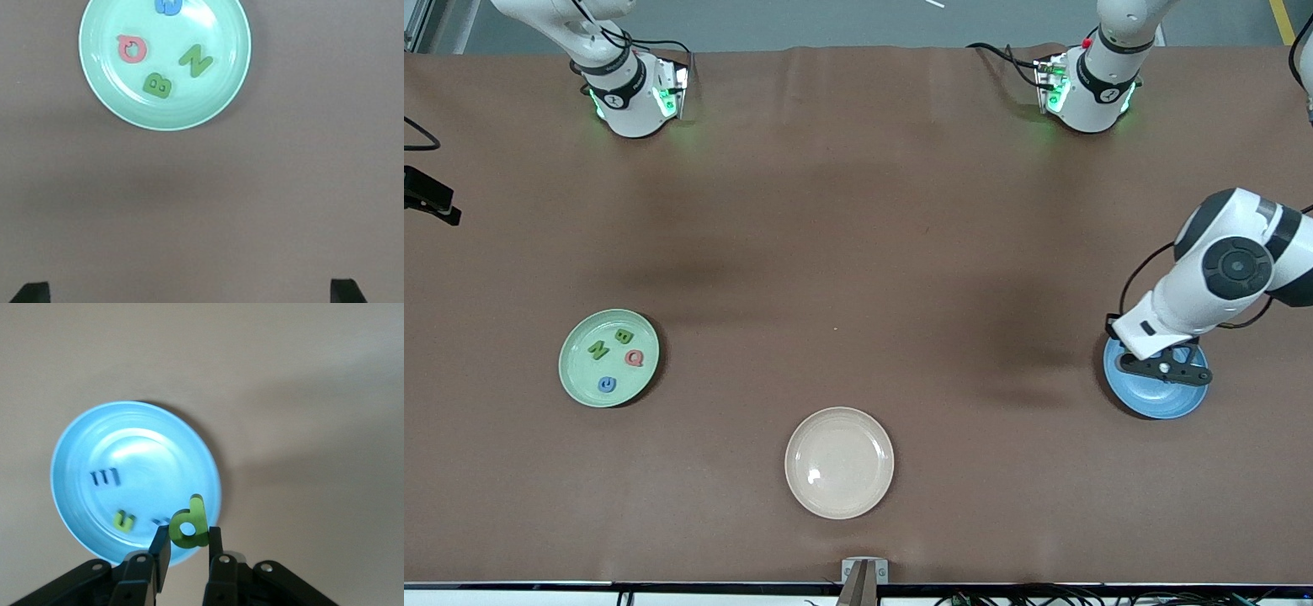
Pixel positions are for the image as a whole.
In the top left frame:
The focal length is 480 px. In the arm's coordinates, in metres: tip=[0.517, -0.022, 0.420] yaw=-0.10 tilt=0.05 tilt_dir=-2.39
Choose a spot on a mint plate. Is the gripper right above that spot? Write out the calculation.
Mint plate: pixel (103, 72)
Spot straight below the gripper: (222, 111)
Error right in the image ≈ -0.140 m
Error up in the image ≈ 0.049 m
Image right, in the arm's axes = (cos(yaw), sin(yaw)) = (cos(-0.10), sin(-0.10)) = (0.995, -0.100)
Image up, in the arm's axes = (-sin(yaw), cos(yaw)) = (0.100, 0.995)
Move = error right * image right + error up * image up = -0.140 * (0.995, -0.100) + 0.049 * (0.100, 0.995) = (-0.134, 0.063) m
Target = tip + move = (0.517, -0.022) + (-0.134, 0.063) = (0.383, 0.041) m
Distance to move = sqrt((-0.134)^2 + 0.063^2) = 0.148 m
Lined up (within 0.02 m)? 0.148 >= 0.02, so no
